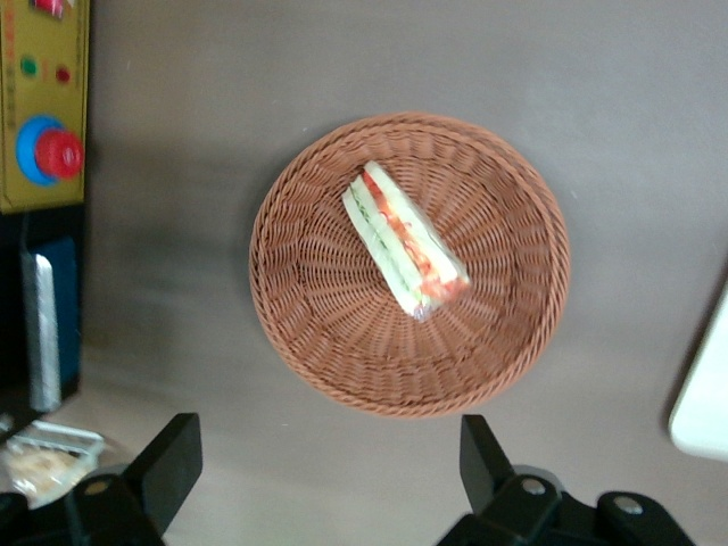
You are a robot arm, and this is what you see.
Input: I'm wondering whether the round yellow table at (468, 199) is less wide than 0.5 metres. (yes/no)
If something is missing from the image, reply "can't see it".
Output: can't see it
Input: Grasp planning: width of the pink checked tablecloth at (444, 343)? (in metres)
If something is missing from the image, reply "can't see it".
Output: can't see it
